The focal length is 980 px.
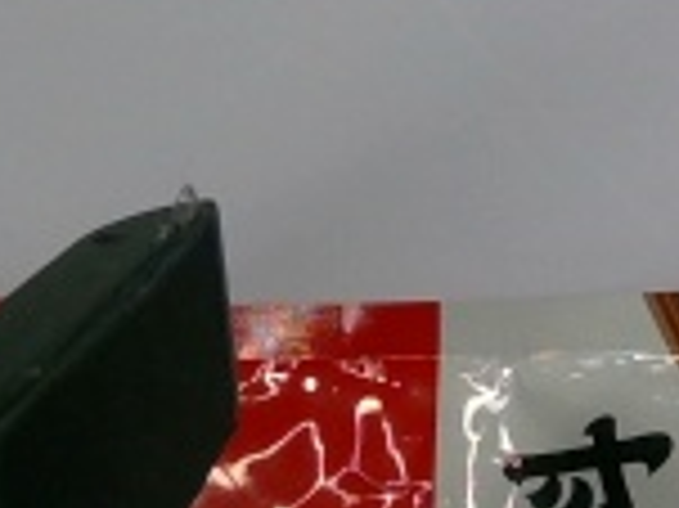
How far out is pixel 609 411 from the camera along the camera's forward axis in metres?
0.148

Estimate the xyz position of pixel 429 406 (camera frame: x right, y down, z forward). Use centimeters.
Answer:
(1.5, 2.4, 15.9)

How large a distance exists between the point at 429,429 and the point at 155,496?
7.7 cm

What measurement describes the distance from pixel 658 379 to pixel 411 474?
0.135 ft

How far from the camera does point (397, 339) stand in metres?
0.166

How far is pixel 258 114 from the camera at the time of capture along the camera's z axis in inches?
8.54

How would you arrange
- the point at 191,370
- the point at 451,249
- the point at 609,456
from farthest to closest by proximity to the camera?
the point at 451,249, the point at 609,456, the point at 191,370

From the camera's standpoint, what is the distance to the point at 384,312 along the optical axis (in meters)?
0.168

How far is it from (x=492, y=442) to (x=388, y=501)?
0.018 m

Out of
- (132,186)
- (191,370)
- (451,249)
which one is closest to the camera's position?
(191,370)

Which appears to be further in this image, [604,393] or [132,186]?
[132,186]

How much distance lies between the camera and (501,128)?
19.9 cm

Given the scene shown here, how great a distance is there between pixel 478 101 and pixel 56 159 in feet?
0.297

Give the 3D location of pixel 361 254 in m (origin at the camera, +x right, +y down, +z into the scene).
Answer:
(0.005, 0.000, 0.191)

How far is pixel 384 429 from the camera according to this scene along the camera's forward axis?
0.523 feet

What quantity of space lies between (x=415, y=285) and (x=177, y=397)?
9.9 cm

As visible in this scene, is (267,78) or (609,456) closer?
(609,456)

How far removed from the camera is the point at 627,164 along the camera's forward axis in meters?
0.186

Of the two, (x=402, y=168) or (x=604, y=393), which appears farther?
(x=402, y=168)

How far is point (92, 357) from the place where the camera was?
0.077 metres

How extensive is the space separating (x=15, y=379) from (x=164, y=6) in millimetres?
186

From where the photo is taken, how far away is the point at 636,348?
0.152 metres

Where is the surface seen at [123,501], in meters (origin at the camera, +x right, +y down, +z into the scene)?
(-0.016, 0.019, 0.082)
